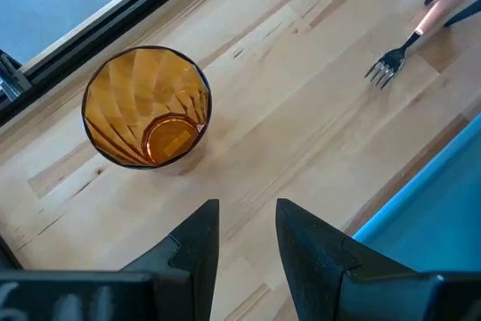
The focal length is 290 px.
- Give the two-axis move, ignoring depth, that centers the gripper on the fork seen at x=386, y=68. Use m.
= right 0.171 and up 0.046
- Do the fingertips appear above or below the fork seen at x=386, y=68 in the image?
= below
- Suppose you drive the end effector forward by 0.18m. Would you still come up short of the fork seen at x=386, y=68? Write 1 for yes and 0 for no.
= 1
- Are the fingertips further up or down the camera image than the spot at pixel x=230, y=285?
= up
